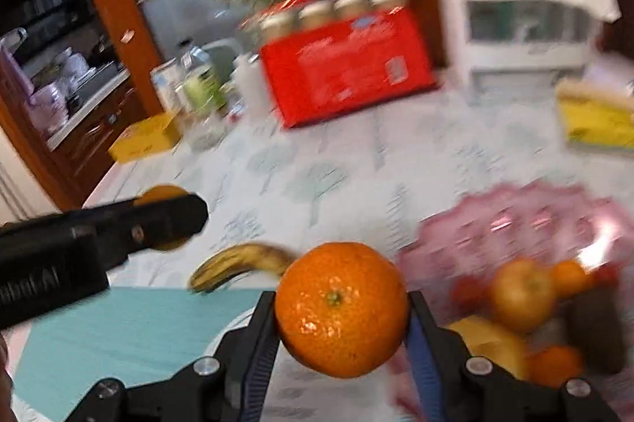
**If this were one lens of a stereo pair, which would show the larger disparity between left and right images: the larger orange @ (341, 309) or the red package?**
The larger orange.

**The small orange fruit @ (567, 275) would linger in the frame longest under a pan in which direction, left or right?**
Right.

**If the larger orange @ (341, 309) slides right in the image, does the sideways gap between it and the small orange fruit @ (567, 275) get smaller?**
Yes.

**If a point cloud filter discards everything nearer than a cutoff distance, which of the red package or the small orange fruit @ (567, 275) could survive while the other is cut?**
The red package.

**If two balls were rolled at equal speed straight from the camera, one to the small orange fruit @ (567, 275) and one to the larger orange @ (341, 309), which object would be hit later, the larger orange @ (341, 309) or the small orange fruit @ (567, 275)?**
The small orange fruit.

**Scanned at equal distance, which of the larger orange @ (341, 309) or the red package would fill more pixels of a time-of-flight sensor's image?**
The red package.

